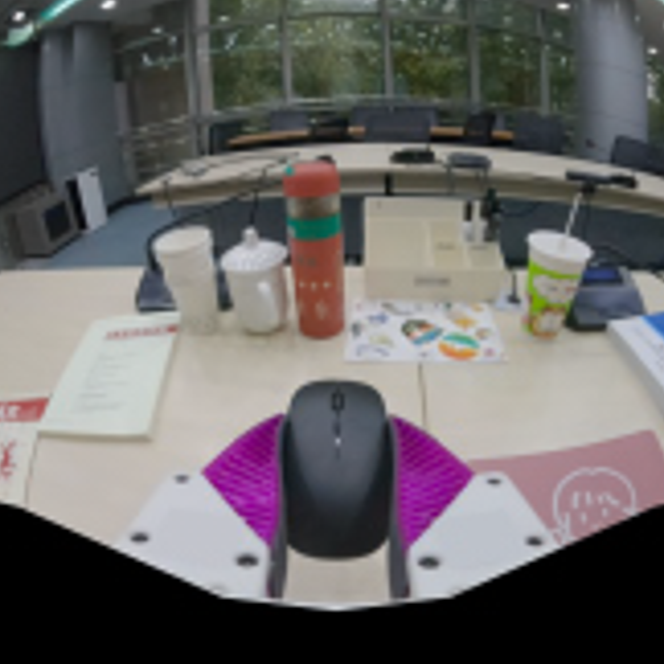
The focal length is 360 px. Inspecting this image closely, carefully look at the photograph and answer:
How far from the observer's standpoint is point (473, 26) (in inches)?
132.49

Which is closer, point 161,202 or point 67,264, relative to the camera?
point 161,202

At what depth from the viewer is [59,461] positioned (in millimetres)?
304

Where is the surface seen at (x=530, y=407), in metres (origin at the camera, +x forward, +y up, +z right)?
(0.353, -0.092, 0.221)

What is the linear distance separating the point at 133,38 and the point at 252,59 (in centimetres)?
207.1

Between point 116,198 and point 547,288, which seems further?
point 116,198

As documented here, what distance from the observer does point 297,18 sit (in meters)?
3.487

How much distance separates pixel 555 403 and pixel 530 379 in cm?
4.8

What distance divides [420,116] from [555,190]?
1.340 m

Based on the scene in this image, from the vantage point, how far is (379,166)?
1.423 metres

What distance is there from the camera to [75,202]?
10.793 ft

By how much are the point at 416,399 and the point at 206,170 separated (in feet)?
6.061

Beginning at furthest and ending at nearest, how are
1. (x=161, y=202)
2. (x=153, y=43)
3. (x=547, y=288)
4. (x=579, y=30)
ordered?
(x=153, y=43)
(x=579, y=30)
(x=161, y=202)
(x=547, y=288)

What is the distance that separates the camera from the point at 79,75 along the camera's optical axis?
113.69 inches

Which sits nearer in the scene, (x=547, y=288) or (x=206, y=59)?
(x=547, y=288)

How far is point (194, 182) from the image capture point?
1.520 m

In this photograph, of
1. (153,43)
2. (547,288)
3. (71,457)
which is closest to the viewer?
(71,457)

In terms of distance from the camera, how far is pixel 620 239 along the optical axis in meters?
2.597

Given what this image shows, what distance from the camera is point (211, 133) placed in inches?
153.38

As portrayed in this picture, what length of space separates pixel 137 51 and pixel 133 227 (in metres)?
3.067

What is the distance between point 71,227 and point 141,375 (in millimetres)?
4290

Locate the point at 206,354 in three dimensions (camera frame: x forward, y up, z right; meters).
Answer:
(0.470, -0.034, -0.170)

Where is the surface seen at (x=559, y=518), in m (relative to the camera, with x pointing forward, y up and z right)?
(0.236, -0.176, 0.199)
